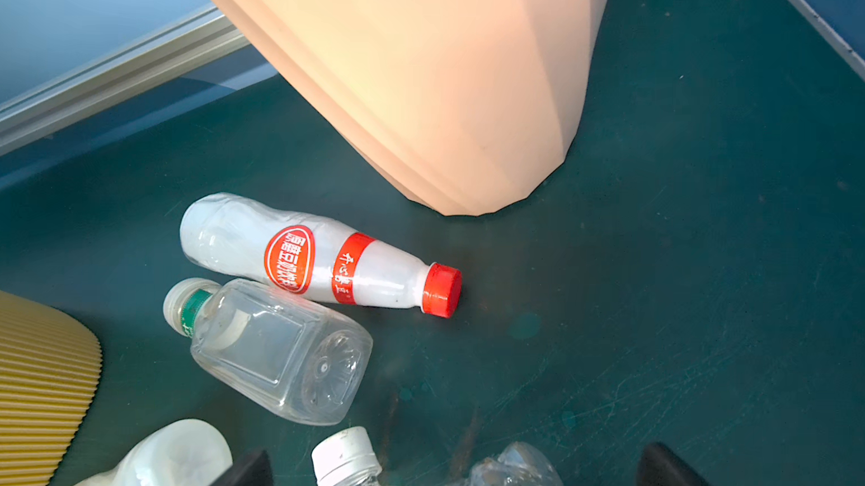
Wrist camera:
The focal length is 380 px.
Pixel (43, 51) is 10 centimetres above the table.
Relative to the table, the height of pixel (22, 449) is 3 centimetres.
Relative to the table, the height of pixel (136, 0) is 11 centimetres.
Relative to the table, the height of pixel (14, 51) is 11 centimetres.
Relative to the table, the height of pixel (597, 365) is 0 centimetres.
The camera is 23 centimetres above the table.
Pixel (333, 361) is 4 centimetres above the table.
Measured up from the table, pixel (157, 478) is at 6 centimetres.
